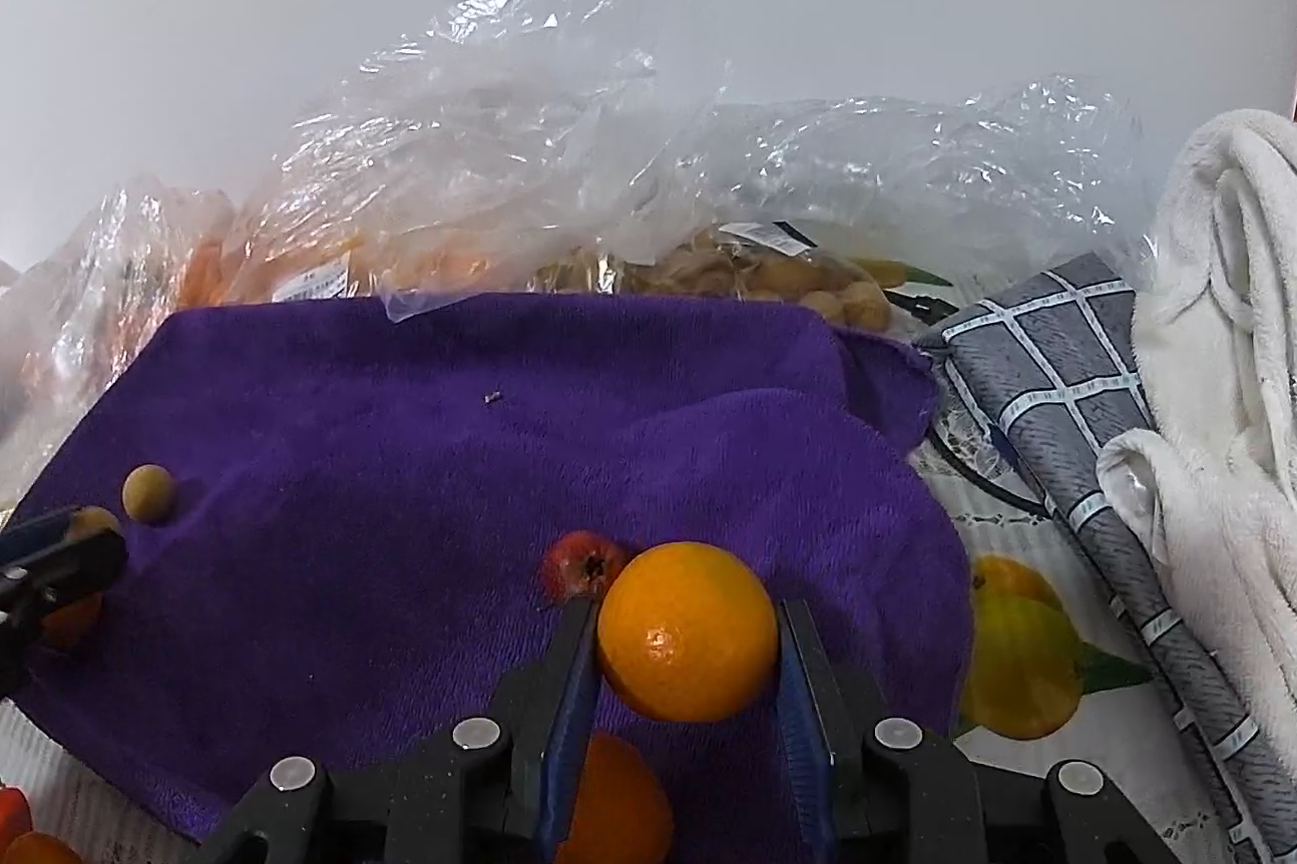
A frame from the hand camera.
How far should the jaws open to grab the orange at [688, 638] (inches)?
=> Roughly 1.2in
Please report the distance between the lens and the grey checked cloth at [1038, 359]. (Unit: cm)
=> Roughly 19.5cm
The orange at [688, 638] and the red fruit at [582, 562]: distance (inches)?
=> Roughly 2.5in
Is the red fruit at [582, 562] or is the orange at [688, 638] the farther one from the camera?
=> The red fruit
